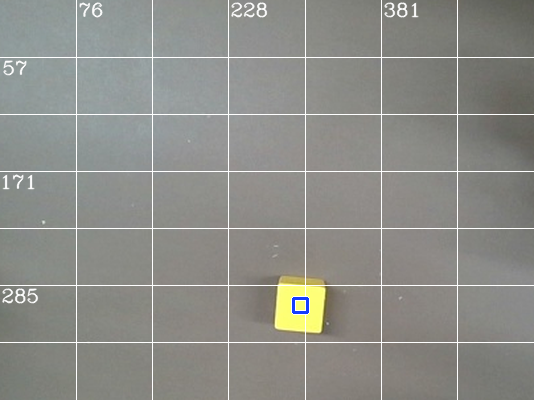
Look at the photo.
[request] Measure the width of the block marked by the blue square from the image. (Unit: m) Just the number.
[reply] 0.05
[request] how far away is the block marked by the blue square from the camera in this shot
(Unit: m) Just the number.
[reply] 0.53
